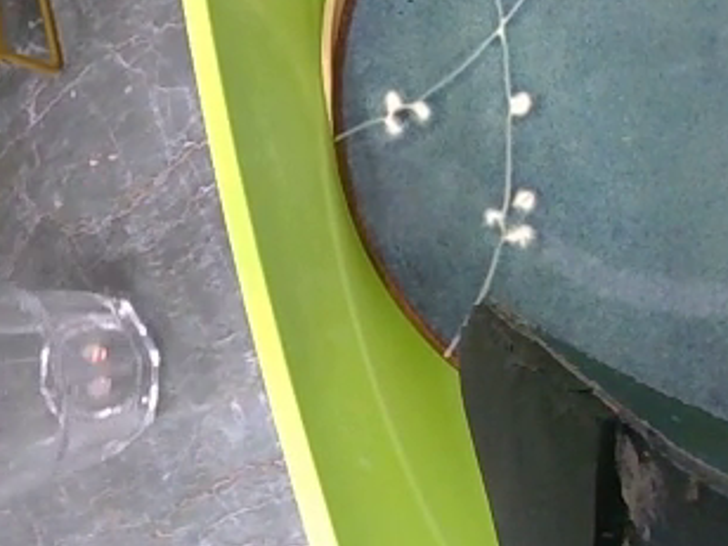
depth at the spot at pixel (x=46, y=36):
38.6 centimeters
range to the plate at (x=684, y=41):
26.1 centimeters
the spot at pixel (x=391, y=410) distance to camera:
27.5 centimeters
